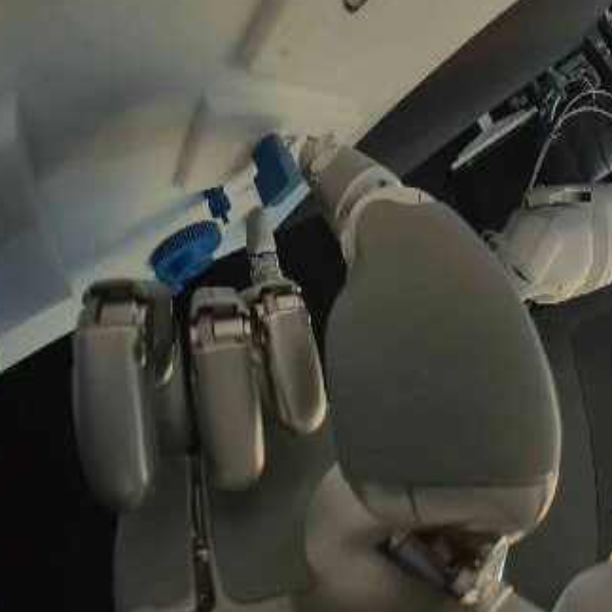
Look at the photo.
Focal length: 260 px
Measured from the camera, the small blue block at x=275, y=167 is 4.7 inches away.
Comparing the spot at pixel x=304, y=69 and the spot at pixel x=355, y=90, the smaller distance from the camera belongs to the spot at pixel x=304, y=69.
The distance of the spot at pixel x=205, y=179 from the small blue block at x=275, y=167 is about 1.5 inches.
